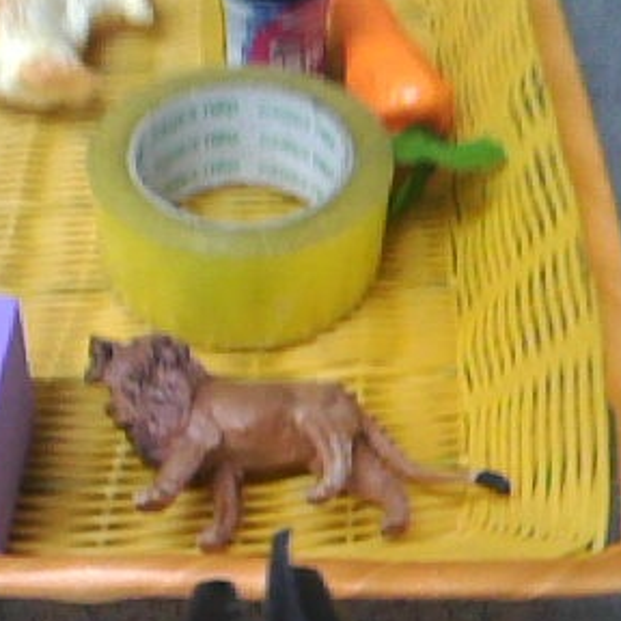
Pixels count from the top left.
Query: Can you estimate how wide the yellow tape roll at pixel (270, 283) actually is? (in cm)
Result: 9.8
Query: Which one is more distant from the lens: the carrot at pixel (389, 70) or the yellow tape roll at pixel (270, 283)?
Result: carrot
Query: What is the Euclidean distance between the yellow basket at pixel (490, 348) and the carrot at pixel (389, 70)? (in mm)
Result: 136
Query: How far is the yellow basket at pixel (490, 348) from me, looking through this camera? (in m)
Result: 0.365
